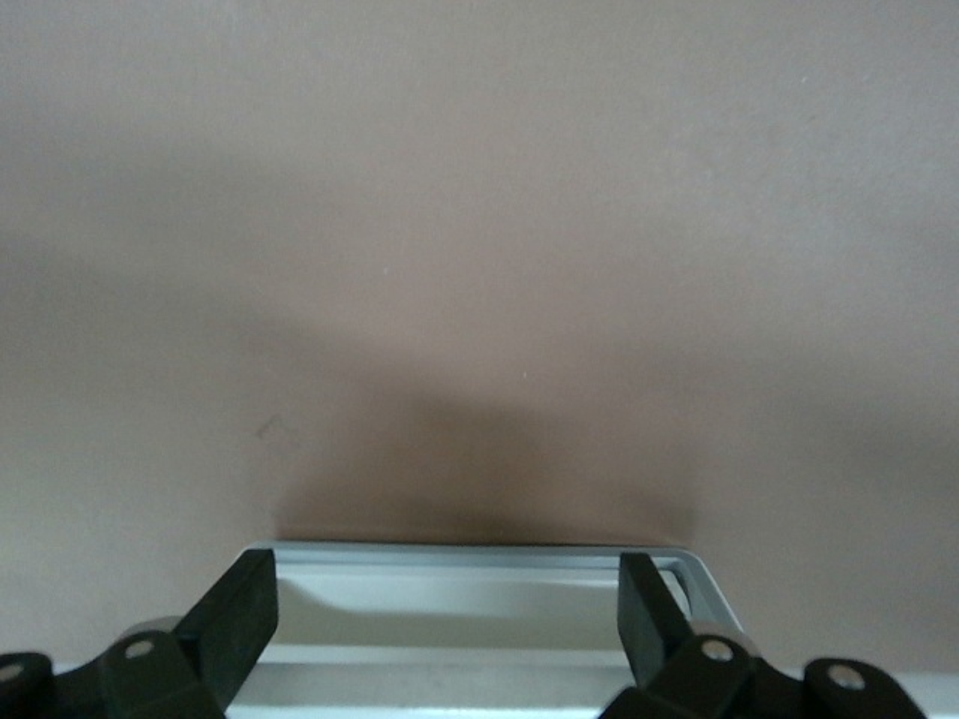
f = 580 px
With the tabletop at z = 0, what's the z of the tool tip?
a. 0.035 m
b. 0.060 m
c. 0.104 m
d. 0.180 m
d. 0.180 m
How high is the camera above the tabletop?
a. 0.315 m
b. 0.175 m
a. 0.315 m
